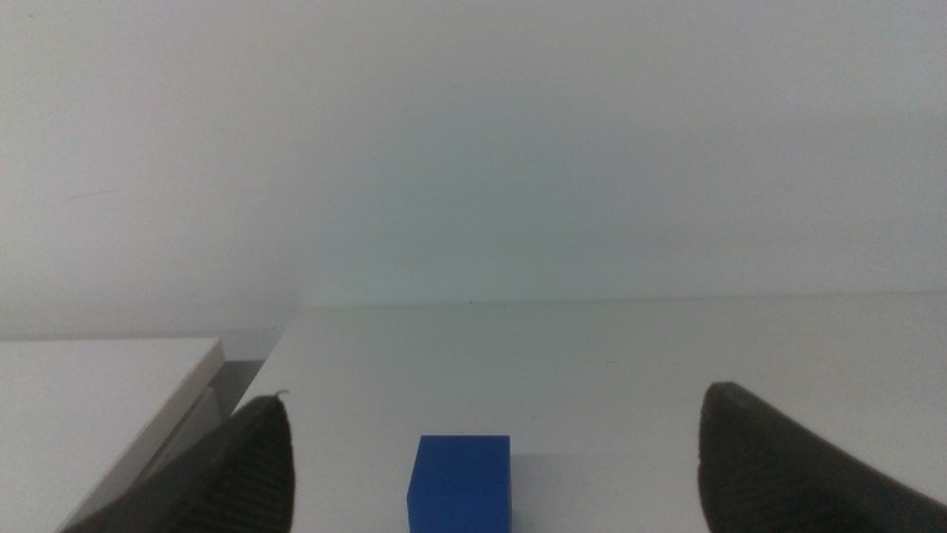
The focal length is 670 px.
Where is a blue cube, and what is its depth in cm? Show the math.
Position in the image: (459, 490)
Edges: (410, 484), (509, 484)
Span in pixels = 509 − 410 = 99 px
True span ≈ 5.1 cm
Distance from the camera = focal length × true span / span in pixels = 670 × 5.1 / 99 = 34.5 cm
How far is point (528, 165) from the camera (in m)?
0.61
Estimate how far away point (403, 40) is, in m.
0.57
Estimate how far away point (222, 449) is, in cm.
9.5
